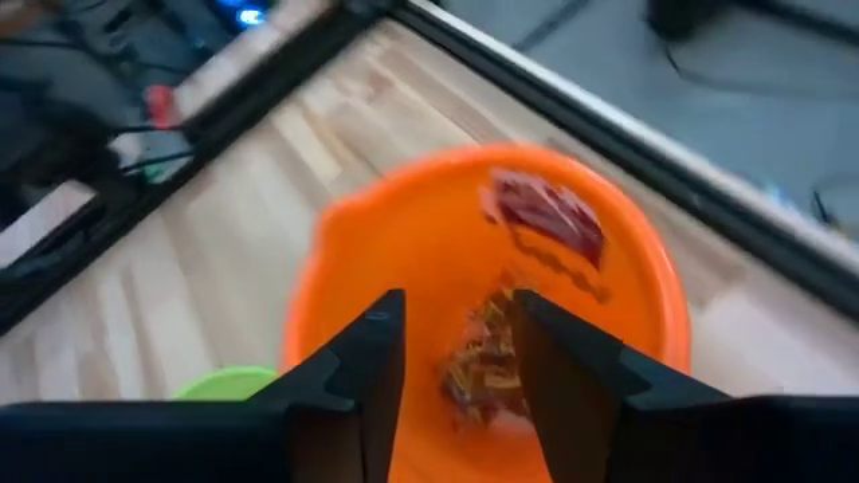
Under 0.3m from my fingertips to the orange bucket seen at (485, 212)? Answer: Yes.
